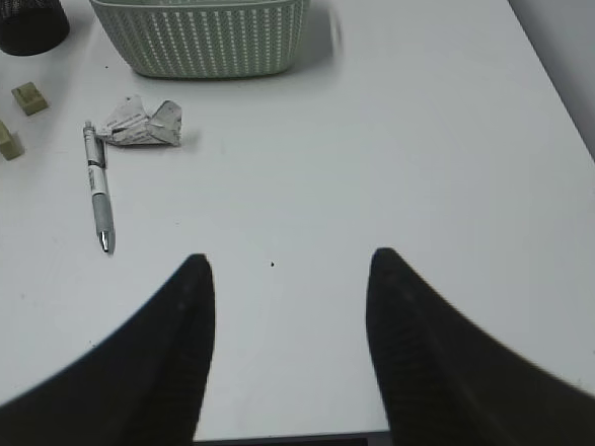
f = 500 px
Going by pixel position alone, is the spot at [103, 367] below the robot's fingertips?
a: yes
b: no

a

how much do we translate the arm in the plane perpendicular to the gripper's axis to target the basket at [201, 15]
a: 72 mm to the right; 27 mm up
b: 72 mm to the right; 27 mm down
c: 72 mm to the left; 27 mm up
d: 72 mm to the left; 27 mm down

c

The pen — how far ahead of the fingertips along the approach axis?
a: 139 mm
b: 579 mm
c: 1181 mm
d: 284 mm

d

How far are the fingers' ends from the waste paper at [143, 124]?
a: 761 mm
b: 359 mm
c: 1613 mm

b

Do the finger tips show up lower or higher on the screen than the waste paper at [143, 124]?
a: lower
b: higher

a

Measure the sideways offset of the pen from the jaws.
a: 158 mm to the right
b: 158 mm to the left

b

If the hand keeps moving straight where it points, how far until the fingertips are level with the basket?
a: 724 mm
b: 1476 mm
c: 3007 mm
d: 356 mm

d

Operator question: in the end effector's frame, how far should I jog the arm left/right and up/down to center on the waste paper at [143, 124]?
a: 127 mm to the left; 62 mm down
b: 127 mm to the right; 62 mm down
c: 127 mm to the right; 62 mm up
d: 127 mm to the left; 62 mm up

a

